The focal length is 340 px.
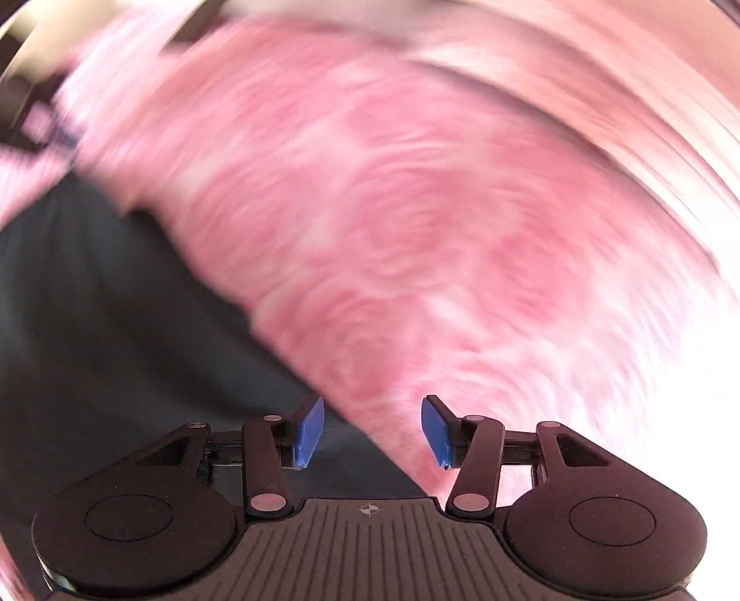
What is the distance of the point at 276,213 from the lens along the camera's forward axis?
0.914 ft

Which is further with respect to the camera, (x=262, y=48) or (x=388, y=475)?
(x=262, y=48)

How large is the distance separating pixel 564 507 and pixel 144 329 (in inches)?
11.47

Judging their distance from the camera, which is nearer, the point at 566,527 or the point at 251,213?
the point at 566,527

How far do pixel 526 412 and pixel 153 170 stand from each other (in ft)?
1.392

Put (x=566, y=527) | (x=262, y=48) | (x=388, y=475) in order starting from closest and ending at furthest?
(x=566, y=527) → (x=388, y=475) → (x=262, y=48)

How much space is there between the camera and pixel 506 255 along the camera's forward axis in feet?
0.882

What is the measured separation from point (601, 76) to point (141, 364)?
525 millimetres

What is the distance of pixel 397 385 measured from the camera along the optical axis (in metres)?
0.241

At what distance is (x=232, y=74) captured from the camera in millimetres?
341

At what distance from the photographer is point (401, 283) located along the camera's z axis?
0.262 meters

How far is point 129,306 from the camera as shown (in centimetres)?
24.6

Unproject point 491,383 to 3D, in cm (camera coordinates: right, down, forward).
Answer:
(9.1, 4.2, 24.2)

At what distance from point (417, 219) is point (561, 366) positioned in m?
0.168

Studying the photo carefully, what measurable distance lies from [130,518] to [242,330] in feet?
0.692

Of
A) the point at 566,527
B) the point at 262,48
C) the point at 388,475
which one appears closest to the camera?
the point at 566,527

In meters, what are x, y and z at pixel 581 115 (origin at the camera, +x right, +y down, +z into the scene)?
(0.241, -0.239, 0.283)

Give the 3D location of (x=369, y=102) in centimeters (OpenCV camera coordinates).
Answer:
(0.2, -24.3, 32.0)

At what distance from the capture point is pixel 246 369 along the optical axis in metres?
0.239

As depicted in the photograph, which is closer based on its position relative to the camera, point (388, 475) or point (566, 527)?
point (566, 527)

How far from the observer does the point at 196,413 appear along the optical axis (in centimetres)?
22.7

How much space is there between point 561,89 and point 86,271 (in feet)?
1.802

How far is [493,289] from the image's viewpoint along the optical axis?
0.851ft
